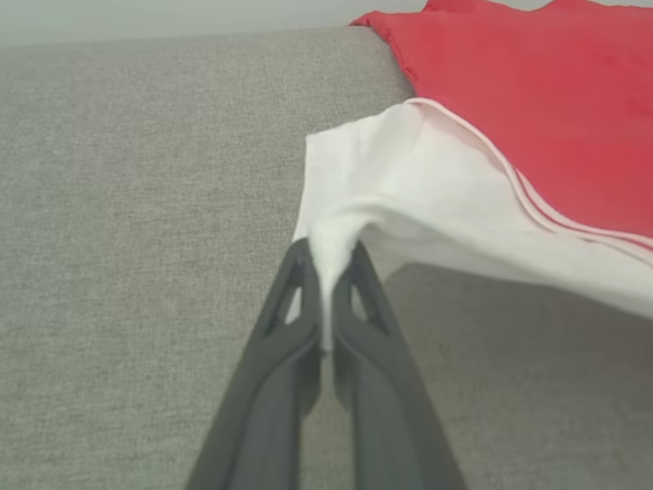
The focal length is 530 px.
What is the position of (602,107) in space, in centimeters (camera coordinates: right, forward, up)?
(16.4, 30.1, 8.2)

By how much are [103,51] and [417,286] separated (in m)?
0.295

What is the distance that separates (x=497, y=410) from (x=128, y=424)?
12.5cm

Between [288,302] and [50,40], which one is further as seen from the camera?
[50,40]

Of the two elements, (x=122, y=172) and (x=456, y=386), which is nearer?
(x=456, y=386)

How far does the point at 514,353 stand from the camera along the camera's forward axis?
0.638 ft

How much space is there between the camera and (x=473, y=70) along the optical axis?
330mm

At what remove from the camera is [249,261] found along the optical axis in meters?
0.224

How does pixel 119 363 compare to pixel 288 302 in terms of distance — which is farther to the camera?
pixel 119 363

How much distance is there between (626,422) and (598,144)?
0.512 feet

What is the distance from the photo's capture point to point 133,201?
0.250 m

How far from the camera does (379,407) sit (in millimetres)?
69

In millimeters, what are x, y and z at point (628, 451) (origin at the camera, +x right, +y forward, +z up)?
(100, 173, -69)

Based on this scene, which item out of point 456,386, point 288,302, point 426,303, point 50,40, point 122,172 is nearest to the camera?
point 288,302

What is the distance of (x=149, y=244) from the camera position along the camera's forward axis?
23.2 centimetres

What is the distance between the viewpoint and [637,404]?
0.597 feet

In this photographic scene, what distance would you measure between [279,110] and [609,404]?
21.7 centimetres

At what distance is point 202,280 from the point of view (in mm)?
219

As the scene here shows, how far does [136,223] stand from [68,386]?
0.078 metres

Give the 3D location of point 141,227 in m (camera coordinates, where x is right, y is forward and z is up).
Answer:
(-0.082, 0.238, 0.008)

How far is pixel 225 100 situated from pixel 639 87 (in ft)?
0.838

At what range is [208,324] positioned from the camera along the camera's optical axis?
205 millimetres

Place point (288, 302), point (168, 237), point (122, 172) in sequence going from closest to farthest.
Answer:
point (288, 302), point (168, 237), point (122, 172)
